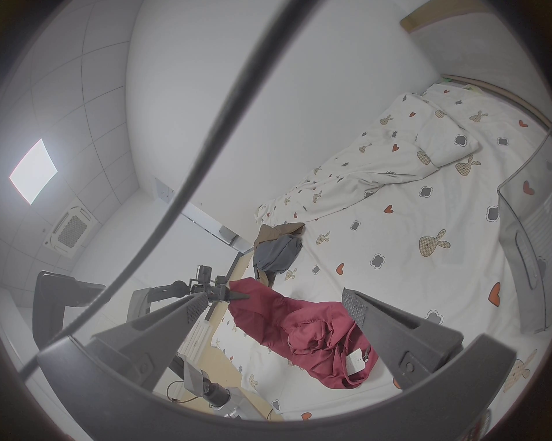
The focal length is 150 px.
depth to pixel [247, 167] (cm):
139.8
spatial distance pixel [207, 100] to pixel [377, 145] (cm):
128.0
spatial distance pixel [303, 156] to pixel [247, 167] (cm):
55.7
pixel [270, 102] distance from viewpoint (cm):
89.0
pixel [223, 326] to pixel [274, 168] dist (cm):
136.9
